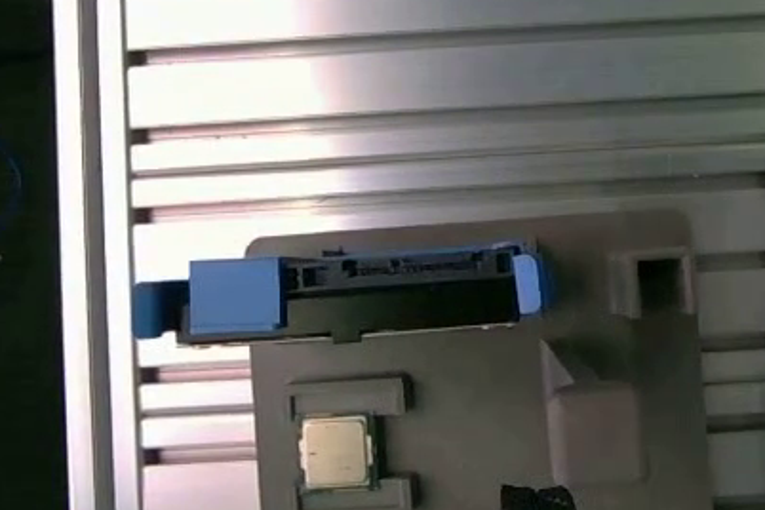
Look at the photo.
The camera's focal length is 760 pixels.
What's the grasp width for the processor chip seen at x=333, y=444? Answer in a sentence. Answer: The breadth of the processor chip seen at x=333, y=444 is about 1.3 inches.
